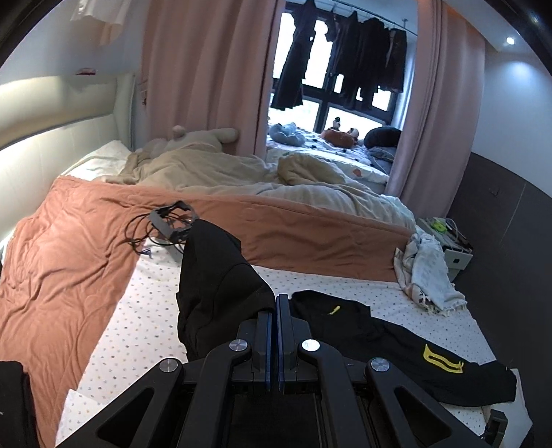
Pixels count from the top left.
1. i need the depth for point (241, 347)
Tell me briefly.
Roughly 7.4 cm from the viewpoint.
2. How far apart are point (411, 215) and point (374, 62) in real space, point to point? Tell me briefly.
About 132.3 cm.
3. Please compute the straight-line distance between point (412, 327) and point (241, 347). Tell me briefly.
roughly 69.8 cm
